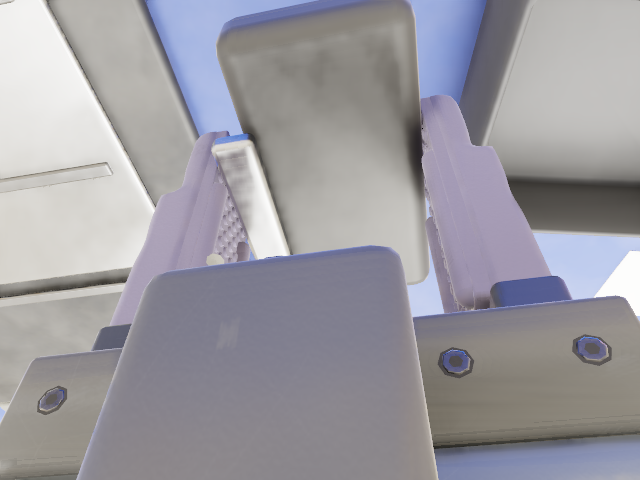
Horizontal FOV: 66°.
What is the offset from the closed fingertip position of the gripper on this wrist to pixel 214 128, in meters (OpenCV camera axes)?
(-0.057, -0.030, 0.096)

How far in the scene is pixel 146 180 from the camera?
265 millimetres

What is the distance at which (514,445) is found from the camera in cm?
6.0

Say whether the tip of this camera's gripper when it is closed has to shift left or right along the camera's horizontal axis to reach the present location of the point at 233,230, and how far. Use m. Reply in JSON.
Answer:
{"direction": "left", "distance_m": 0.028}

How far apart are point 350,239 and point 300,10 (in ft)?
0.23

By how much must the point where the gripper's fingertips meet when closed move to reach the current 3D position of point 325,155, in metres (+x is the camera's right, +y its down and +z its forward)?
(-0.001, 0.004, -0.018)

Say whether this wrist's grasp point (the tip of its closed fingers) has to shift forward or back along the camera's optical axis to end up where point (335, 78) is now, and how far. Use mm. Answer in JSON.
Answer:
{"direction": "back", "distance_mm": 33}

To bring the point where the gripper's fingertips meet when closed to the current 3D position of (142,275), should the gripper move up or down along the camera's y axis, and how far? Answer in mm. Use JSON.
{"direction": "down", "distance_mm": 35}

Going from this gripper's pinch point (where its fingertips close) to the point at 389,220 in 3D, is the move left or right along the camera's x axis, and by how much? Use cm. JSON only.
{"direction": "right", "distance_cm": 1.9}

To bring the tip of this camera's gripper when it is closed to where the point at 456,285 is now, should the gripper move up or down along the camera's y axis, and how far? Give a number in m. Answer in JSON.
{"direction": "down", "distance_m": 0.036}

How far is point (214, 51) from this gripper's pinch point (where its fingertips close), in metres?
0.10

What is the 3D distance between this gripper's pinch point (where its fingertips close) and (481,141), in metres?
0.08

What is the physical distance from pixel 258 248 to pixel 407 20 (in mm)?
78

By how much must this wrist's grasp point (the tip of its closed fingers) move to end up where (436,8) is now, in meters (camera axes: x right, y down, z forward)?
(0.047, -0.072, 0.056)

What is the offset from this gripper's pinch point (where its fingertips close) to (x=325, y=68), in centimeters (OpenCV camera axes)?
(-0.1, -1.4, -3.5)

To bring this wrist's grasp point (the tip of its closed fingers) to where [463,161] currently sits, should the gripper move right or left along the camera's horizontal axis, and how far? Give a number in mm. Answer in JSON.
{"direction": "right", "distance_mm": 31}

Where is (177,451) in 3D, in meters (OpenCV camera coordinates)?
(-0.012, 0.018, 0.042)

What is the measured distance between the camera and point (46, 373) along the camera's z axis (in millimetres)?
80

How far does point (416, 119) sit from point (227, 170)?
0.05 m

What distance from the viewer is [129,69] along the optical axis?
0.22 metres
